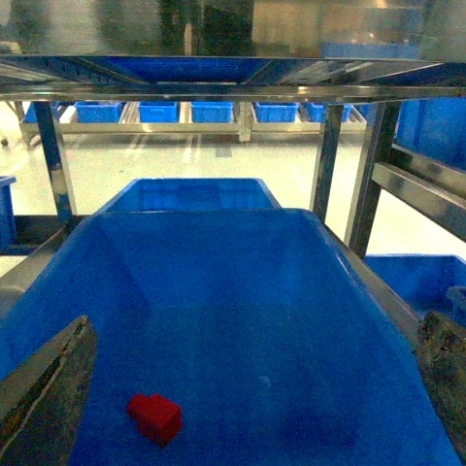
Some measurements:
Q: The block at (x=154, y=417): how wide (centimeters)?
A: Somewhere near 4.4 cm.
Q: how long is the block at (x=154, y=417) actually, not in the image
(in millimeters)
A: Maybe 63 mm.
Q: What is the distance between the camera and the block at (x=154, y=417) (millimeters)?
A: Approximately 404 mm.
